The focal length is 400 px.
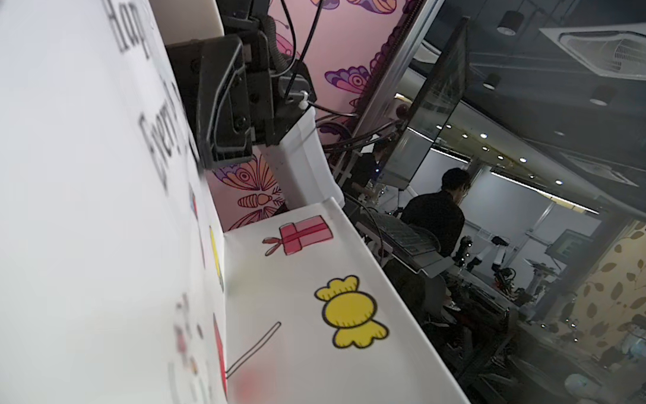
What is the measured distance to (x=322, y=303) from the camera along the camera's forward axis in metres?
0.174

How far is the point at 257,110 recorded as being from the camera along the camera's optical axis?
0.256 meters

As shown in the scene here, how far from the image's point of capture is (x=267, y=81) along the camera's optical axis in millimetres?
255

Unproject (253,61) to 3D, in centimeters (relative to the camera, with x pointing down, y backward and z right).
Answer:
(-7.9, -24.7, -4.4)

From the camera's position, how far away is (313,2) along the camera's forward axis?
27.05 inches

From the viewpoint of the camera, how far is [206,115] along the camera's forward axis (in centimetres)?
21.4

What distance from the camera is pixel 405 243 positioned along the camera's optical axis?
0.757 m

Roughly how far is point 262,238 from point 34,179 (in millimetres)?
191

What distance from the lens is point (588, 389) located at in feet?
2.865

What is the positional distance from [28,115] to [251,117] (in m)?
0.216

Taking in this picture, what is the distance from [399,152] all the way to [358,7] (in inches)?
9.57

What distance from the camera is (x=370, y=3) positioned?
0.722 m

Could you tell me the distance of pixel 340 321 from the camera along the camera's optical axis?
0.163 meters

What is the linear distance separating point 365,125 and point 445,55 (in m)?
0.186

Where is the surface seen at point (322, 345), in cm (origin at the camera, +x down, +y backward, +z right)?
(5.1, -15.3, -0.1)

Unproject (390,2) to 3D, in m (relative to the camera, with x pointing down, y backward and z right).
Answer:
(-0.300, -0.734, 0.097)

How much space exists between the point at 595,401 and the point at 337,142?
64.9 cm
